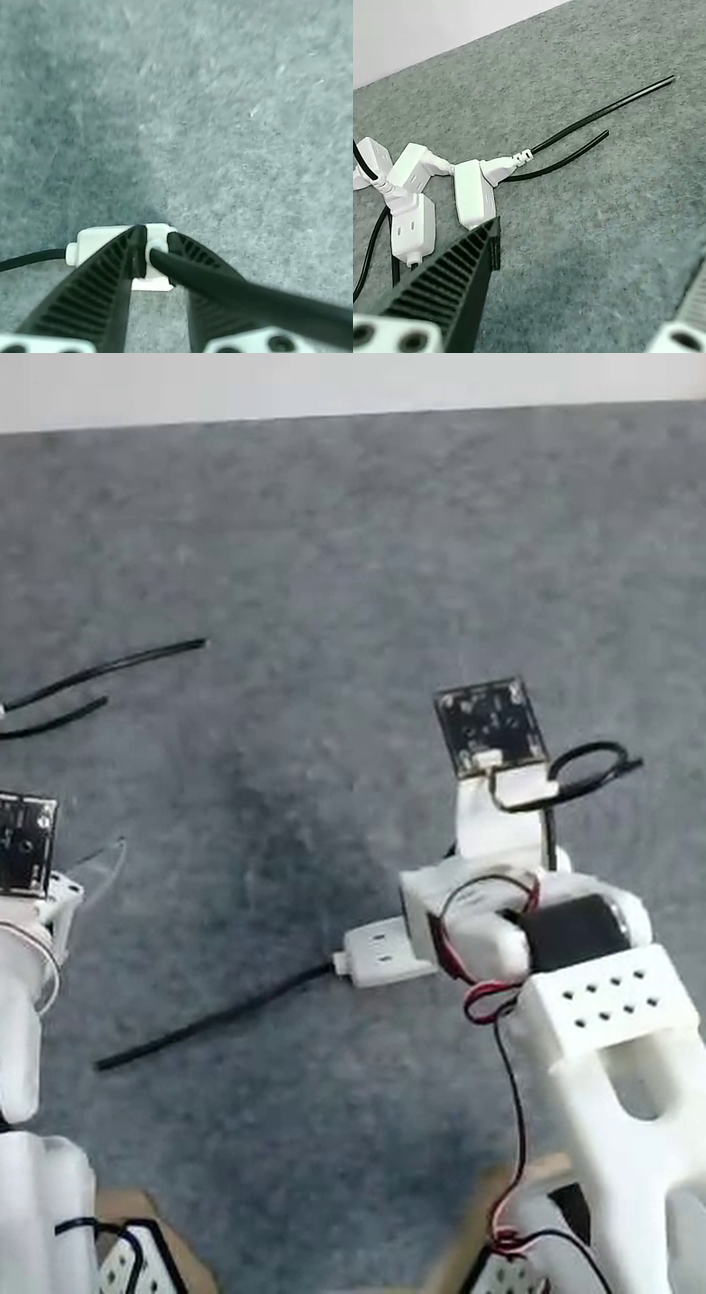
Looking at this photo, what's the depth of the point at <625, 239>, in centimeters? -> 20.4 cm
What's the camera's distance to the socket blocks at <475, 195>, in centimeters? -> 22.8 cm
Distance of the point at <444, 81> from the lens, in centimeters? -> 39.3 cm
Which one is more in the foreground, the point at <590, 79> or the point at <493, 332>? -> The point at <493, 332>
